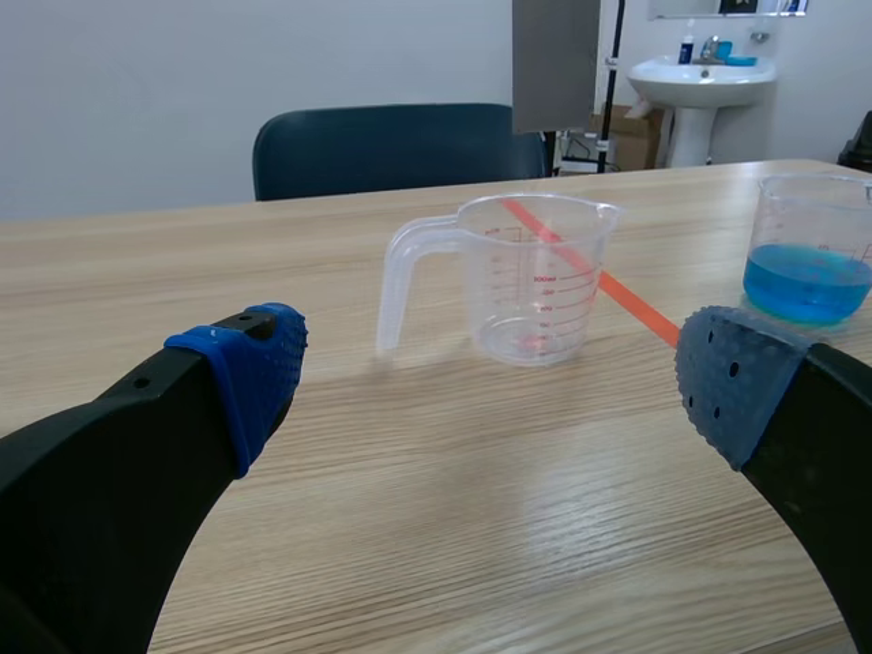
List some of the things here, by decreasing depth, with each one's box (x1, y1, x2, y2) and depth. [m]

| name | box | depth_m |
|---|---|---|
| cardboard box | [590, 105, 664, 172] | 2.389 |
| white pedestal sink | [628, 57, 777, 168] | 2.111 |
| dark blue chair | [253, 104, 546, 200] | 0.779 |
| clear plastic measuring cup | [744, 174, 872, 324] | 0.366 |
| gray panel | [512, 0, 601, 132] | 0.302 |
| clear plastic measuring cup | [376, 195, 621, 365] | 0.291 |

